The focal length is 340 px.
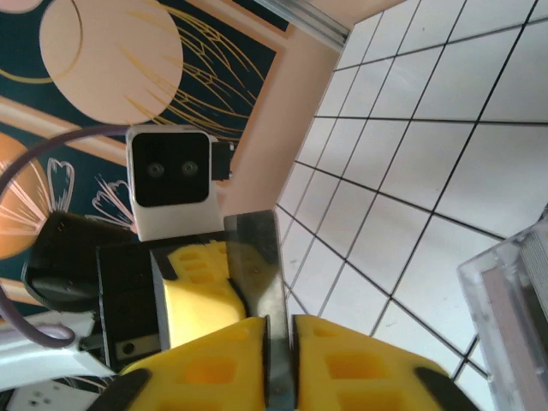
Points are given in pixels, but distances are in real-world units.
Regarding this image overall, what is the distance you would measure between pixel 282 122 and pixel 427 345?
578 mm

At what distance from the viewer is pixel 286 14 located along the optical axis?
27.50 inches

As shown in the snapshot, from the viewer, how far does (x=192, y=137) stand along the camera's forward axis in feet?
0.616

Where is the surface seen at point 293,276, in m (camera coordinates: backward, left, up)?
(-0.569, -0.033, -0.114)

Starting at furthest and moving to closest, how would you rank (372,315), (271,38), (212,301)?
(271,38) → (372,315) → (212,301)

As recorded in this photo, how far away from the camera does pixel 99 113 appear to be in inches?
26.17

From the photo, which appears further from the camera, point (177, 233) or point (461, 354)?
point (461, 354)

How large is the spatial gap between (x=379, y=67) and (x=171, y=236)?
1.577ft

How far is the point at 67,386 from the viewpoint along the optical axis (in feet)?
1.355

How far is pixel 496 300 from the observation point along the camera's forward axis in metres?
0.213

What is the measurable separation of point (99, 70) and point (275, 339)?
72.2 cm

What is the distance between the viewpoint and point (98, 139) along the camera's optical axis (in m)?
0.669

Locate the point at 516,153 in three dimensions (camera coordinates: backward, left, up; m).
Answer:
(-0.290, -0.210, 0.048)

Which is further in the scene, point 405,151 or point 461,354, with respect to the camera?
point 405,151

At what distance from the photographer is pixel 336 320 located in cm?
43.0

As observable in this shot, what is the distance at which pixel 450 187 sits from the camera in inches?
13.39

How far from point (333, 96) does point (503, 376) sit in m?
0.559
